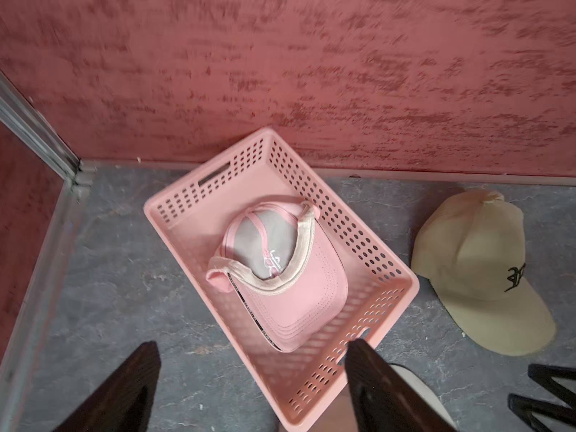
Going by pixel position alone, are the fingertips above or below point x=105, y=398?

Above.

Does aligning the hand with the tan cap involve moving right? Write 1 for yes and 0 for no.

1

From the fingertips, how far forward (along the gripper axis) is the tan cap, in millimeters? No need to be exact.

Approximately 238 millimeters.

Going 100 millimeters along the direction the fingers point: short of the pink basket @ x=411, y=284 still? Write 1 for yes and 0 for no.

1

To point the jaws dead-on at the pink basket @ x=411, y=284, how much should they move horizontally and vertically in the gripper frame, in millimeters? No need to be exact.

Right: 224 millimeters, down: 148 millimeters.

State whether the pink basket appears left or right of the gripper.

Right.

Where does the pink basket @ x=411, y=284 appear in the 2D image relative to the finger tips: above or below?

Above.

